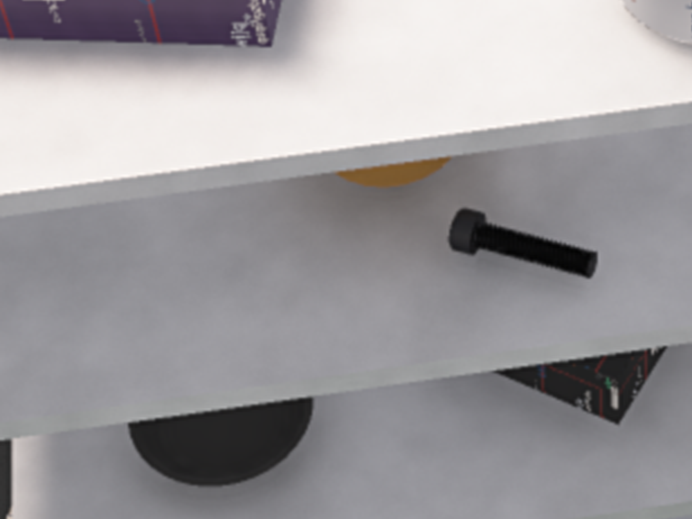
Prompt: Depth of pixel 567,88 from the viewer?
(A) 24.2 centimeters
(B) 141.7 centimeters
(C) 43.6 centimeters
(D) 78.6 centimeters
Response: D

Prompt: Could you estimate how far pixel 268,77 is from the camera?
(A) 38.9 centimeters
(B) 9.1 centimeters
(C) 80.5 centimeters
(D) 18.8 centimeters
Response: C

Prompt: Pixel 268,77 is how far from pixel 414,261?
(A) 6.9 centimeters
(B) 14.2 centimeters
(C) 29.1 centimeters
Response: B

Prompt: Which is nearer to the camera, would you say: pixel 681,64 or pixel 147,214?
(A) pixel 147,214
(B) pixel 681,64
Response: B

